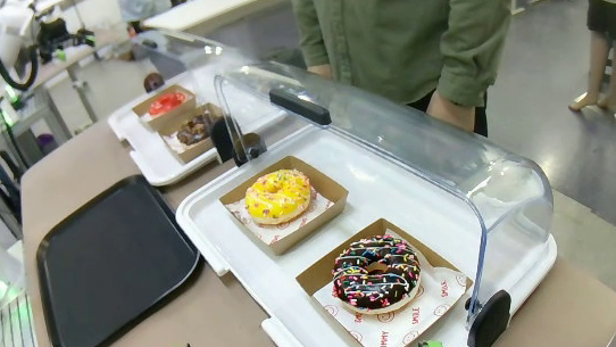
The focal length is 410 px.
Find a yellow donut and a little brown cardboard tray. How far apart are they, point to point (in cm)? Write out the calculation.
Yellow donut: at (280, 195), depth ≈ 51.8 cm
Little brown cardboard tray: at (290, 232), depth ≈ 51.5 cm
Gap in the image plane ≈ 4.9 cm
Depth gap = 51.8 − 51.5 = 0.3 cm
Distance = √(gap in the image plane² + depth gap²) = √(4.9² + 0.3²) = 4.9 cm
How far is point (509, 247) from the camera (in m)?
0.31
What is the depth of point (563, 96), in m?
1.98
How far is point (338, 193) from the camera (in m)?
0.53
